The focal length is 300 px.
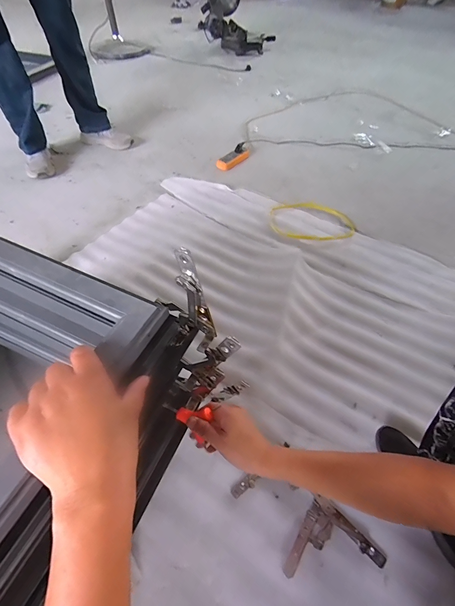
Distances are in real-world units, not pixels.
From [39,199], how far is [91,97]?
0.537 meters

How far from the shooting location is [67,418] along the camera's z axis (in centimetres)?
23.7

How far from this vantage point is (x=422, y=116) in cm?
164.8

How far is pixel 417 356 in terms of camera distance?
79.9 cm

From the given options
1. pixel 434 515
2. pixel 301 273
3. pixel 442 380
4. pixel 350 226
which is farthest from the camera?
pixel 350 226

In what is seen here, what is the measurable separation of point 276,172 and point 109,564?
1.431m

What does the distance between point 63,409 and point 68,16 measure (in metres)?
1.473

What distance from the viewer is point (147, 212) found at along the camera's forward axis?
1149 mm

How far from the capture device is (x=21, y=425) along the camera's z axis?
239 millimetres

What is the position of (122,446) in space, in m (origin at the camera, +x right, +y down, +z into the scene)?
(-0.083, 0.113, 0.237)

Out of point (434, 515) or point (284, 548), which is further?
point (284, 548)

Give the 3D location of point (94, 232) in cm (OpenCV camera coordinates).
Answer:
(-48.0, -25.4, 108.4)

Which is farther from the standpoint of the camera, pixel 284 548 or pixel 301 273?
pixel 301 273

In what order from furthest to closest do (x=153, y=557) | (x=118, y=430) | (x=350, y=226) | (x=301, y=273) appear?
(x=350, y=226) > (x=301, y=273) > (x=153, y=557) > (x=118, y=430)

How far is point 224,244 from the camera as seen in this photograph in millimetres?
1072

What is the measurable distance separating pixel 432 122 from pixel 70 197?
1.819 metres

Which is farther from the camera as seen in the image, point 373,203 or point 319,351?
point 373,203

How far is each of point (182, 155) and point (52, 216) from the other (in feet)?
2.271

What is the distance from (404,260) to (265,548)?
93.4 cm

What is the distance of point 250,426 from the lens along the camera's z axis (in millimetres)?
431

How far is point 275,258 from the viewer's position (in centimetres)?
98.4

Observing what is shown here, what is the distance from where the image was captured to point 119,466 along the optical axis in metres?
0.224

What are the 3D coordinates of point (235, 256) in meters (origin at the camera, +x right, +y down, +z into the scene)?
(0.028, -0.157, 1.023)
